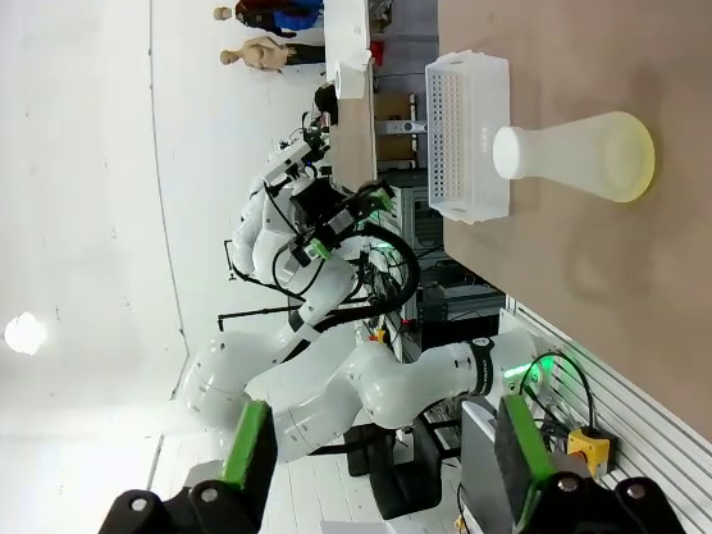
Depth estimate for pixel (197, 126), please. Report lengths in m. Return JSON.
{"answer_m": 4.4}

Depth estimate for pixel (350, 489), please. Report lengths in m. Return JSON.
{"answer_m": 3.5}

Depth estimate for pixel (33, 313), please. Report lengths in m. Return JSON.
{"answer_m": 4.8}

Depth estimate for pixel (573, 10), please. Report lengths in m. Return JSON.
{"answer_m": 0.5}

Depth estimate for pixel (74, 423), please. Report lengths in m. Return JSON.
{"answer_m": 4.2}

